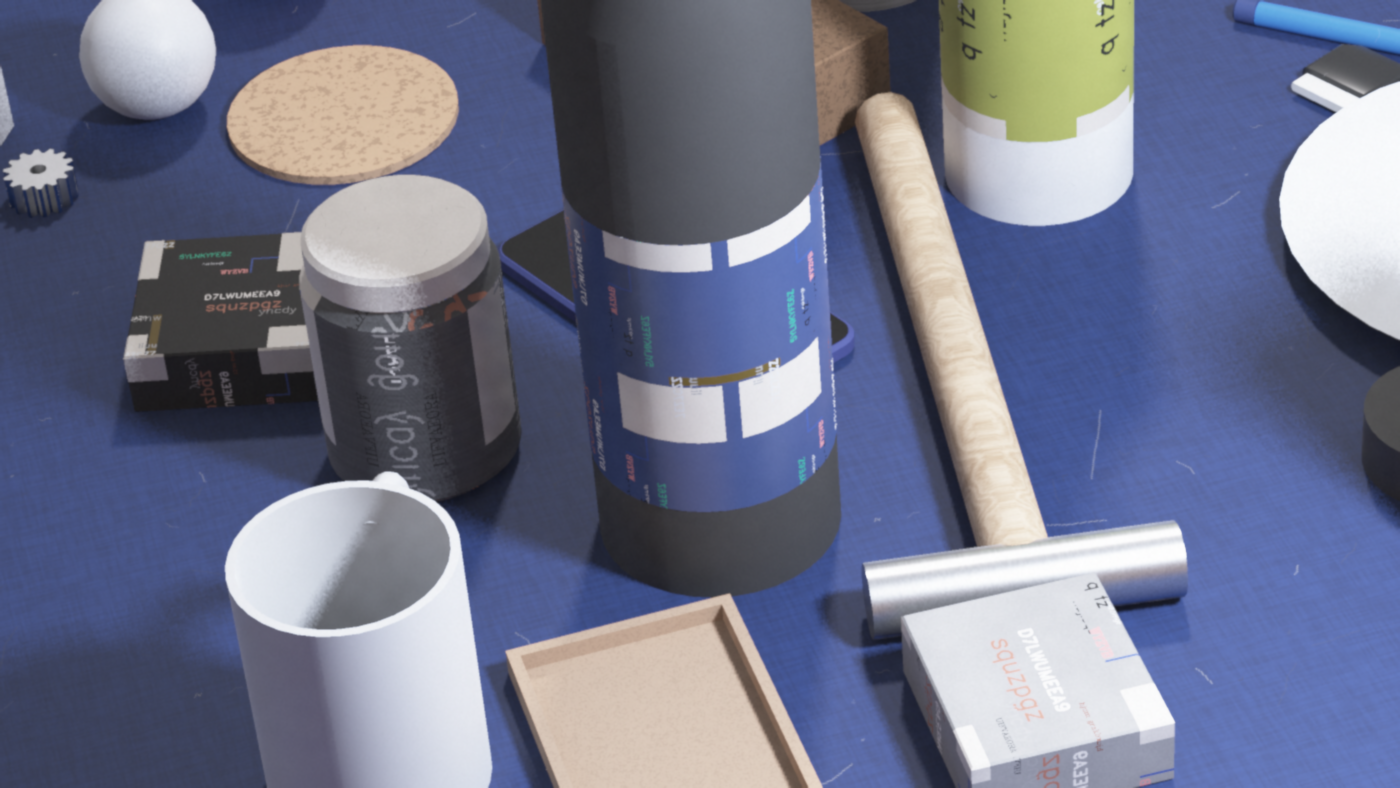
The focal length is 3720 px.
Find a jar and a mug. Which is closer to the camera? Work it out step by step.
Jar: at (409, 335), depth ~ 131.6 cm
Mug: at (366, 677), depth ~ 118.1 cm
Depths: 118.1 < 131.6
Closer to the camera: mug
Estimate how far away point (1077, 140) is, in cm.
145.7
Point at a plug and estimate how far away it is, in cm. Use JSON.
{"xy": [1346, 76], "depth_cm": 153.0}
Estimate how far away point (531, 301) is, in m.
1.463
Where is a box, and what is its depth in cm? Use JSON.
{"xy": [219, 324], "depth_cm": 142.0}
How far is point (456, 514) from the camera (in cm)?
136.5
